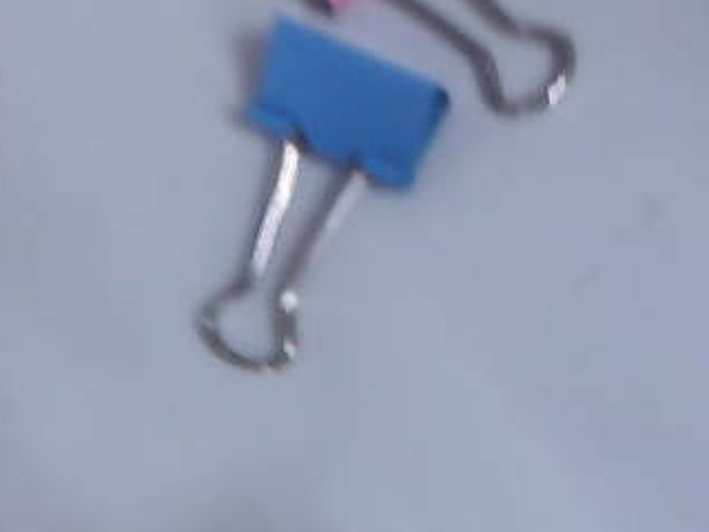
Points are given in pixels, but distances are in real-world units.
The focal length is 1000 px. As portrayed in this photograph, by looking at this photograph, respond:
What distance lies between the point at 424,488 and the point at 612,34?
0.07 m

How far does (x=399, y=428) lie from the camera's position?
143 millimetres

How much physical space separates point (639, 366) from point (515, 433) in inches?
0.79

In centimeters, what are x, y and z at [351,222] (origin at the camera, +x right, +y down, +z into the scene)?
(0.0, -0.6, 14.9)

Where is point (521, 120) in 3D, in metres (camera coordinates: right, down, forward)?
(0.025, -0.021, 0.147)

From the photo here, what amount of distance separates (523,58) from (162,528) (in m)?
0.09

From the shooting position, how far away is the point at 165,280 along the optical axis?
15.1cm

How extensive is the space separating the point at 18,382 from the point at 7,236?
0.02 m

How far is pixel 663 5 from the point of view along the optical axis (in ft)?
0.48

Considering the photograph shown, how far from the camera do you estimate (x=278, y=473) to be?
145mm

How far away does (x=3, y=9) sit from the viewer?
16.2 centimetres

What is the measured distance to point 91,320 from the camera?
0.500ft

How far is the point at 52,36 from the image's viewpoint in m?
0.16

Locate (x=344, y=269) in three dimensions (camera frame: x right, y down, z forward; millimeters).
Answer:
(-1, 1, 148)

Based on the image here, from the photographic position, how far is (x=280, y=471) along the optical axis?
145 mm

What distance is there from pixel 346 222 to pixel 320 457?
34 mm

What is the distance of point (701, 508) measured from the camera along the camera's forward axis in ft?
0.44

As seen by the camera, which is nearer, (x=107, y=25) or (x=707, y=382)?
(x=707, y=382)
